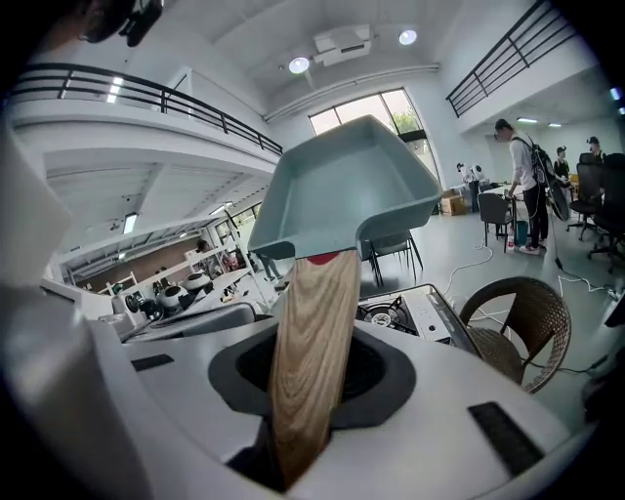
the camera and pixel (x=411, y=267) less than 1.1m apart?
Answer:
No
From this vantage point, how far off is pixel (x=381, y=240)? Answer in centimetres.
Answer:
~165.3cm
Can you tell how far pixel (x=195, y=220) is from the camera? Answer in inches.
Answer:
~58.1in
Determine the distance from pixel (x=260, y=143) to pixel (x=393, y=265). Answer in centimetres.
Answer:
~433.3cm
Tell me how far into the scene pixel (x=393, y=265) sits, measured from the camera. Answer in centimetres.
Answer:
~224.0cm
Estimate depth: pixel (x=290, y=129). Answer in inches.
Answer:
~174.3in
